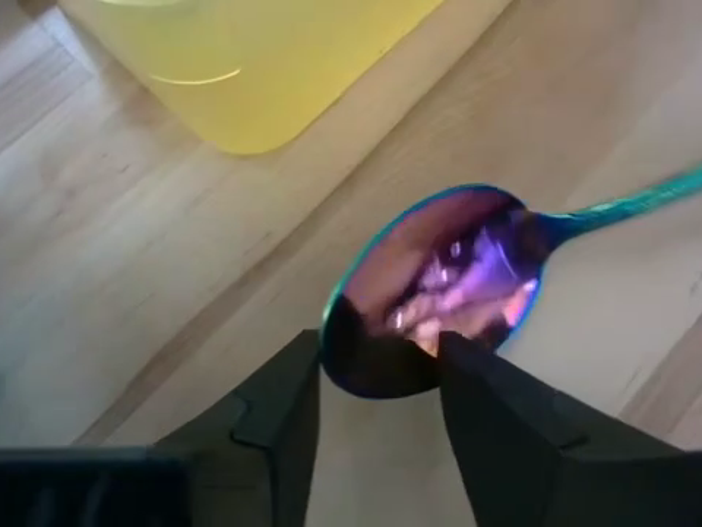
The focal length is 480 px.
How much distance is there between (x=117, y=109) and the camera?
0.458 ft

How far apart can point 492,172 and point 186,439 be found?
107 millimetres

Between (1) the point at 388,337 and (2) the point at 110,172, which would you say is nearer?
(1) the point at 388,337

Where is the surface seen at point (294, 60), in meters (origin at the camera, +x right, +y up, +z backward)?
(-0.013, 0.047, -0.110)

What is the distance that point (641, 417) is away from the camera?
0.380ft

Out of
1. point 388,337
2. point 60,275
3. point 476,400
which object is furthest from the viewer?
point 60,275

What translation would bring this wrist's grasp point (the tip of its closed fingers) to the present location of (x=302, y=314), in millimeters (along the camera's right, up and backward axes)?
(-20, 7, -14)

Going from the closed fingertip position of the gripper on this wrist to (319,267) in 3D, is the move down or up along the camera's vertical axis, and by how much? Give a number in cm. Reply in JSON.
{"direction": "up", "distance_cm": 1.9}

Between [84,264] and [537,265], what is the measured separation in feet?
0.392

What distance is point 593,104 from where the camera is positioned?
0.139 m

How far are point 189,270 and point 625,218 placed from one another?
119mm

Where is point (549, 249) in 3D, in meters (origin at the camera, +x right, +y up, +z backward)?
(0.050, 0.004, -0.122)

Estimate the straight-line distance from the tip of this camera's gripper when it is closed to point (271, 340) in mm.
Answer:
30

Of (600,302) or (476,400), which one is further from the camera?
(600,302)

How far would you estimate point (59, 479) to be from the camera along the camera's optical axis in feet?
0.111

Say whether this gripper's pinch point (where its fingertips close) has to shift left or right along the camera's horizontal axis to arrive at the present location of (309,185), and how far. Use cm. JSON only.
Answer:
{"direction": "left", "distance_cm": 1.9}

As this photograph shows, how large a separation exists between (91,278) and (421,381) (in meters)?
0.092

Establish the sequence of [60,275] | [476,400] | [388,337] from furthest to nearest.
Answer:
1. [60,275]
2. [388,337]
3. [476,400]

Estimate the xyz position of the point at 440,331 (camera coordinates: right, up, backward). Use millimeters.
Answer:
(20, -15, -106)

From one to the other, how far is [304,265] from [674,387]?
97mm

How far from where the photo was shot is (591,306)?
0.405 feet

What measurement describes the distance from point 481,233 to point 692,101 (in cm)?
8.4

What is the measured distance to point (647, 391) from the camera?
0.386 ft

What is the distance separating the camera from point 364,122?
13.8cm

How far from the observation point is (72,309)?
124mm

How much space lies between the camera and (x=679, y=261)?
126mm
